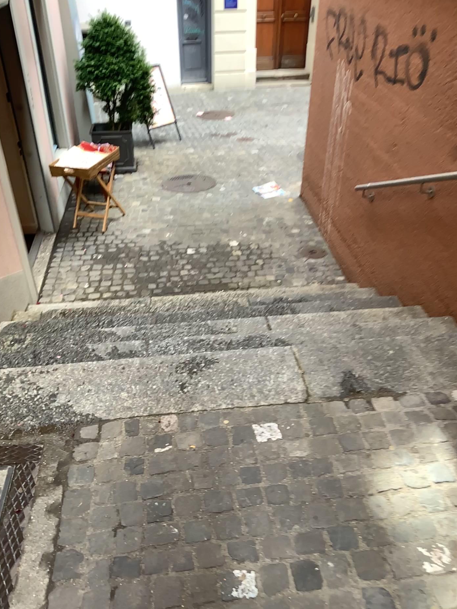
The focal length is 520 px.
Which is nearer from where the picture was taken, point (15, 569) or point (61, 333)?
point (15, 569)

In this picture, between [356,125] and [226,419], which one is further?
[356,125]

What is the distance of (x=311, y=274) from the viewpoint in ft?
15.8

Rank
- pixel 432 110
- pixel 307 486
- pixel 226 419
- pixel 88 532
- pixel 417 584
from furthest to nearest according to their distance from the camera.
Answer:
1. pixel 432 110
2. pixel 226 419
3. pixel 307 486
4. pixel 88 532
5. pixel 417 584

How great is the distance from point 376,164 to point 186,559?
3230mm

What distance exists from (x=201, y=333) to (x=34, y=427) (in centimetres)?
113

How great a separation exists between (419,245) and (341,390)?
1470mm

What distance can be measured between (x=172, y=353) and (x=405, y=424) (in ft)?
3.77

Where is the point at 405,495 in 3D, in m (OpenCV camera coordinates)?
(0.61, 0.67, 1.82)

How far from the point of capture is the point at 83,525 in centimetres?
174

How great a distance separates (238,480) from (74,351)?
54.8 inches

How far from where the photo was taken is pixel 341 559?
5.35 feet

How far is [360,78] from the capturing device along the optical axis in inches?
161

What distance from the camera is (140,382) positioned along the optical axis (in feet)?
7.74

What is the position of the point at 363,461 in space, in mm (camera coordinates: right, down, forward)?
(504, 586, 1953)

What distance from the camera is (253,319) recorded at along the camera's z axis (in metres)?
3.32

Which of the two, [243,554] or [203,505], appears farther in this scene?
[203,505]

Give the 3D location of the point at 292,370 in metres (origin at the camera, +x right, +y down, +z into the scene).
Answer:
(0.30, 0.31, 2.42)

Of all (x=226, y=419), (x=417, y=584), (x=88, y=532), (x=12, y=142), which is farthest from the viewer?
(x=12, y=142)

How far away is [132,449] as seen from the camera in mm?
2020

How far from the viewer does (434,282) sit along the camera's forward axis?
320cm

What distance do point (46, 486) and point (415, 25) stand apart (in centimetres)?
328

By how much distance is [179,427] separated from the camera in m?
2.13
